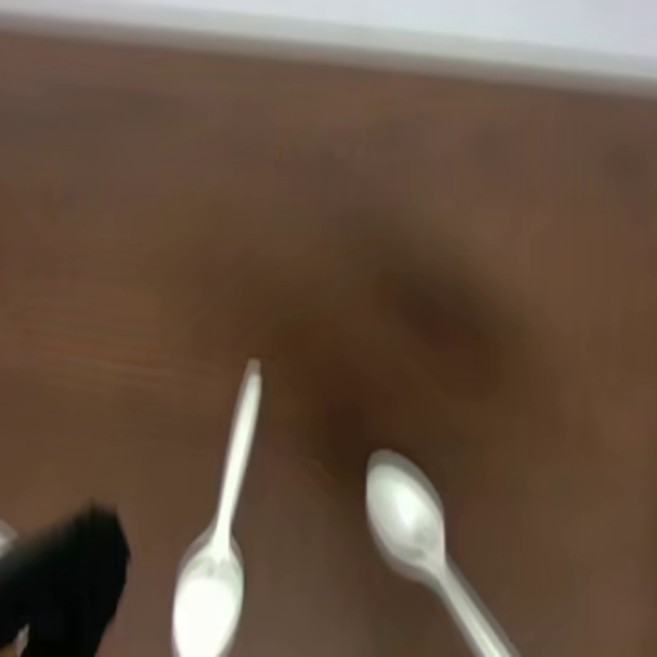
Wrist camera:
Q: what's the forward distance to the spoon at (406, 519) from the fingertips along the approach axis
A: About 19.6 cm.
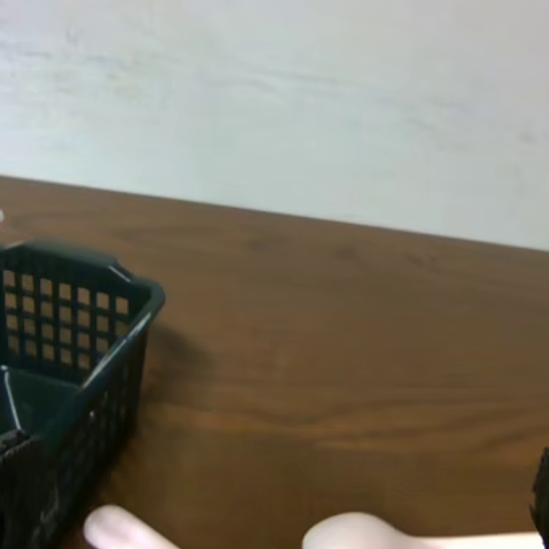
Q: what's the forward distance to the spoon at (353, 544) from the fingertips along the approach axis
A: About 11.3 cm.
